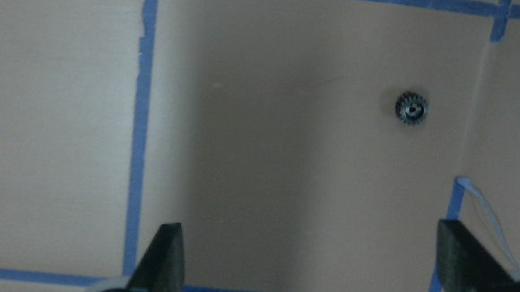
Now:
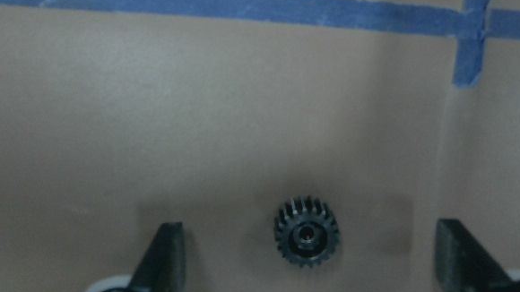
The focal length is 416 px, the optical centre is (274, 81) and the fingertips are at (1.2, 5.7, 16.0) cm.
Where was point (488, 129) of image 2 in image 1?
[504, 66]
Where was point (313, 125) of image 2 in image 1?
[419, 58]
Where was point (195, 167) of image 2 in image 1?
[360, 75]
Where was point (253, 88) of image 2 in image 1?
[392, 38]
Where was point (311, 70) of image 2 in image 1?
[421, 31]
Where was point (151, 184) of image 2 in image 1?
[338, 83]
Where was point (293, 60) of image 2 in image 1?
[413, 25]
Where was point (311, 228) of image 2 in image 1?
[415, 107]
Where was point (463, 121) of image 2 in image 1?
[492, 59]
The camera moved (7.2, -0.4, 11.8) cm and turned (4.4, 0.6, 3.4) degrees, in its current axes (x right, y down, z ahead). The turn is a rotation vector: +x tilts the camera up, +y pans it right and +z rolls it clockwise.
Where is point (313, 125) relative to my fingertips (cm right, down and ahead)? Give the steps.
In image 1: (419, 58)
Lens distortion: small
Corrected for the turn = (419, 58) rotated by (-4.4, -0.6, -3.4) degrees = (413, 82)
Disparity in x = 413 - 313 = 100 px
Pixels from centre = 413 - 274 = 139 px
Depth = (focal length * move right - pixels from centre * move ahead) / disparity = (416 * 7.2 - 139 * 11.8) / 100 = (2995.2 - 1640.2) / 100 = 1355 / 100 = 13.6 cm
Right of the camera = (x - centre x) * depth / focal length = (313 - 274) * 13.6 / 416 = 1.3 cm
Down from the camera = (y - centre y) * depth / focal length = (125 - 81) * 13.6 / 416 = 1.4 cm
From the fingertips = (right, down, depth) - fingertips = (1.3, 1.4, 13.6) - (1.2, 5.7, 16.0) = (0.1, -4.3, -2.4) cm
Between the fingers? no
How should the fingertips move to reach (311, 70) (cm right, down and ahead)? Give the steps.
In image 1: (421, 31)
Lens distortion: small
Corrected for the turn = (421, 31) rotated by (-4.4, -0.6, -3.4) degrees = (413, 55)
Disparity in x = 413 - 311 = 102 px
Pixels from centre = 413 - 274 = 139 px
Depth = (focal length * move right - pixels from centre * move ahead) / disparity = (416 * 7.2 - 139 * 11.8) / 102 = (2995.2 - 1640.2) / 102 = 1355 / 102 = 13.3 cm
Right of the camera = (x - centre x) * depth / focal length = (311 - 274) * 13.3 / 416 = 1.2 cm
Down from the camera = (y - centre y) * depth / focal length = (70 - 81) * 13.3 / 416 = -0.4 cm
From the fingertips = (right, down, depth) - fingertips = (1.2, -0.4, 13.3) - (1.2, 5.7, 16.0) = (0.0, -6.1, -2.7) cm
Between the fingers? no
